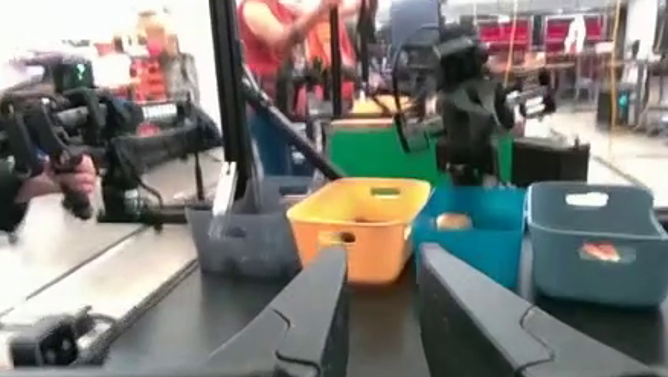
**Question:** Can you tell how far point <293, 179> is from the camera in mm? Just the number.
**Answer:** 800

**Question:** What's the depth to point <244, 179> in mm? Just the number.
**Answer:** 821

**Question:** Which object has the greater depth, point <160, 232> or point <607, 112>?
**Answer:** point <607, 112>

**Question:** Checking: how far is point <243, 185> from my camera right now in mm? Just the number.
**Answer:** 818

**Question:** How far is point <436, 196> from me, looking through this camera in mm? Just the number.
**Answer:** 718

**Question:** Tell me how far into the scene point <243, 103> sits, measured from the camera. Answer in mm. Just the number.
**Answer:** 819

